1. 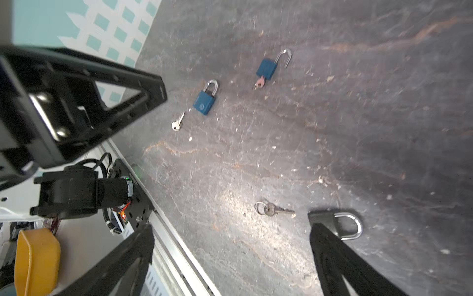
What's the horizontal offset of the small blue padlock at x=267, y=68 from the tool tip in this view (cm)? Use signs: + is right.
5.9
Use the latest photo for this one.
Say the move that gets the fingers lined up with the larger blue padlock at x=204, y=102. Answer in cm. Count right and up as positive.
[-4.9, 0.8]
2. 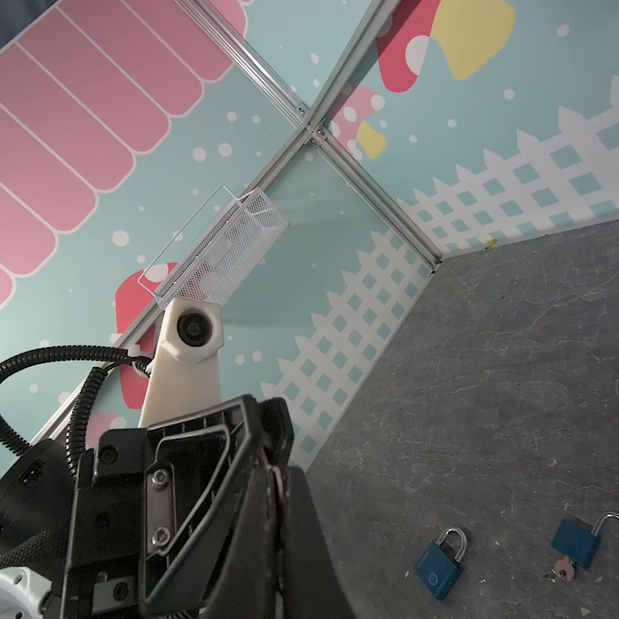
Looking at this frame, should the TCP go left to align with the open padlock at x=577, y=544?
No
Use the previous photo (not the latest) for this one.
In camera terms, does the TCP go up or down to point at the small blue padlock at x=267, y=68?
up
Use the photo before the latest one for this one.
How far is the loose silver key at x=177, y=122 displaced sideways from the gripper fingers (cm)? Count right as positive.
-11.4
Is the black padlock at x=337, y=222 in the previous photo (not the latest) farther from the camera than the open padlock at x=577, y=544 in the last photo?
No
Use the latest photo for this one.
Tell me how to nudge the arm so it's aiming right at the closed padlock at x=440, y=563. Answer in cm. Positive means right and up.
[16.5, -29.6]
